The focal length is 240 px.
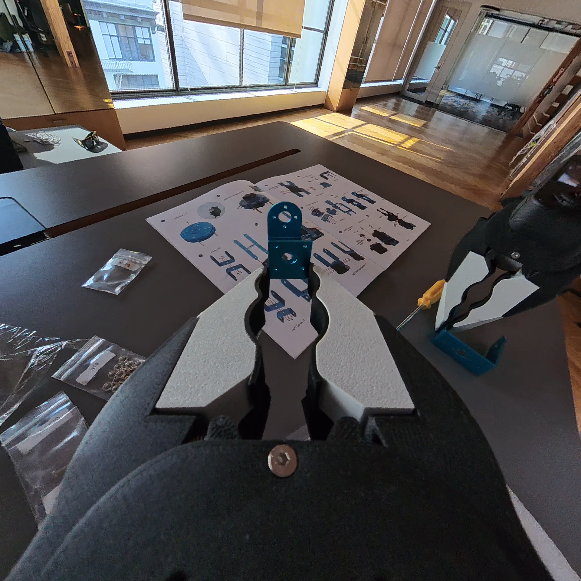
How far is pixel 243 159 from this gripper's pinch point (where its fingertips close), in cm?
47.3

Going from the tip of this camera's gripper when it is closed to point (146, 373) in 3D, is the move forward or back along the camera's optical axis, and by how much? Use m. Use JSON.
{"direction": "back", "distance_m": 0.080}

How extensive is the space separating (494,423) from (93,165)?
65.2cm

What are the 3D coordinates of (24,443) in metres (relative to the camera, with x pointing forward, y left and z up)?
(0.164, 0.179, -0.103)

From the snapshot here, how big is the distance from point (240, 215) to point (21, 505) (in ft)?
1.120

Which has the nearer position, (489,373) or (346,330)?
(346,330)

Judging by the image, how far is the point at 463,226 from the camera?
0.501m

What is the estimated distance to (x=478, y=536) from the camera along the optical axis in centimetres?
4.1

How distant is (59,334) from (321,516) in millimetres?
276

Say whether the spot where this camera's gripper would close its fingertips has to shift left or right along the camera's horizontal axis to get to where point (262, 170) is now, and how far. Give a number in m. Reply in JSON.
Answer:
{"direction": "left", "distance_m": 0.058}

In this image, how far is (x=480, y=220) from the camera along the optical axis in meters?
0.241

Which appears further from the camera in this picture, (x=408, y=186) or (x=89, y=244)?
(x=408, y=186)

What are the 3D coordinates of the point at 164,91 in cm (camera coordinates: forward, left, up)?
(314.5, 162.6, 256.7)

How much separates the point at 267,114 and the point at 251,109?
54.4 cm

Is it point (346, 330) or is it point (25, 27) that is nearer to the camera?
point (346, 330)

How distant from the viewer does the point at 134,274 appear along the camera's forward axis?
276mm

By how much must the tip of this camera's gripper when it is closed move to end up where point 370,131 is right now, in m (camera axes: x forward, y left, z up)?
(4.807, -1.629, 3.227)

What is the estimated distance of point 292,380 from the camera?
0.755ft

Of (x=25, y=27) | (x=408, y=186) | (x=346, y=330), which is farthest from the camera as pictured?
(x=25, y=27)

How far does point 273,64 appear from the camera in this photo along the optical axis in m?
4.256

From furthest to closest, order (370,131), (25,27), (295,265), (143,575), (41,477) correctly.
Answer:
(370,131)
(25,27)
(41,477)
(295,265)
(143,575)

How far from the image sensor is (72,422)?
17.5 centimetres

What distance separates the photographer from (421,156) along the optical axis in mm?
4464

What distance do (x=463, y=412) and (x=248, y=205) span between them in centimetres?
38.0

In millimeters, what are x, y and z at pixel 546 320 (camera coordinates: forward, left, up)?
(352, -370, -43)

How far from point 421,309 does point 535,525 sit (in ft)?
0.674

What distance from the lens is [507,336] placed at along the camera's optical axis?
1.043 ft
